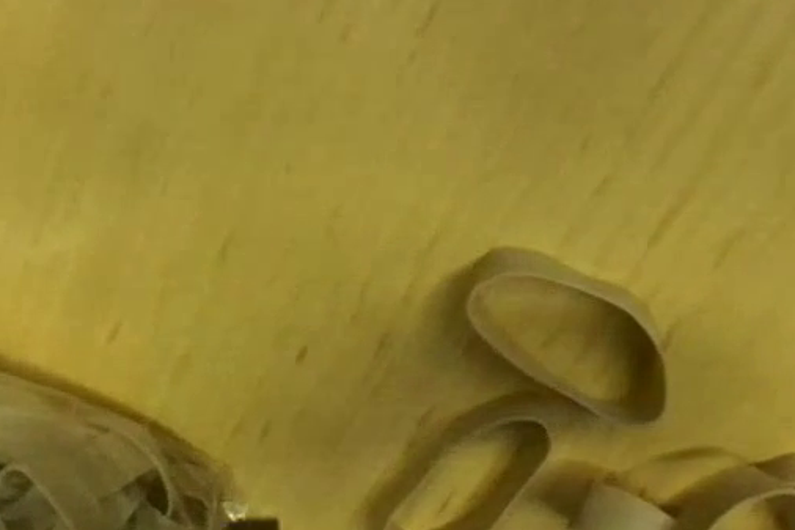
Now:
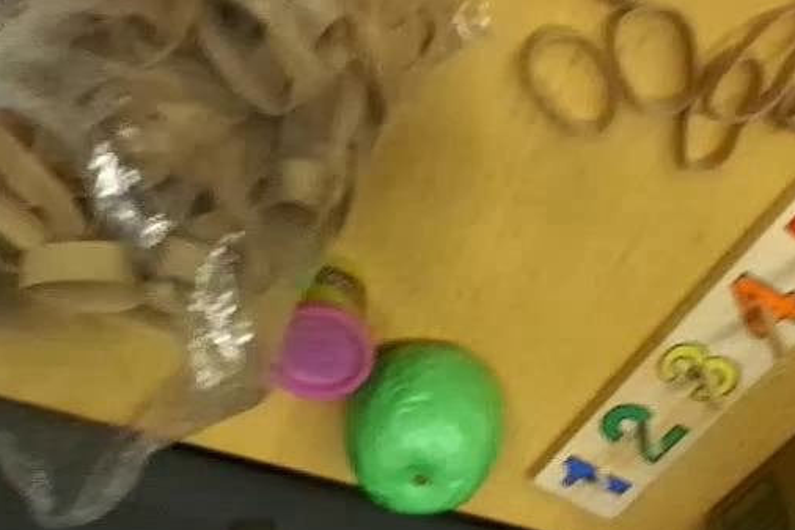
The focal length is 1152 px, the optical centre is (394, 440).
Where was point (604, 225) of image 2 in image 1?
out of view
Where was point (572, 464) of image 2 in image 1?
out of view
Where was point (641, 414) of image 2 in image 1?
out of view
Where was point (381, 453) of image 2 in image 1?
out of view
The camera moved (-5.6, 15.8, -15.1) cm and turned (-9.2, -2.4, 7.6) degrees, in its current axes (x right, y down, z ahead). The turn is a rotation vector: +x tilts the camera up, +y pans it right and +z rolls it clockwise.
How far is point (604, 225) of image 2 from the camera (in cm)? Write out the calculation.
Same point in image 1: out of view, so can't triangulate
Estimated depth: about 51.9 cm
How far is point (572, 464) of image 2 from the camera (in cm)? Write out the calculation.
Same point in image 1: out of view, so can't triangulate
Estimated depth: about 59.8 cm
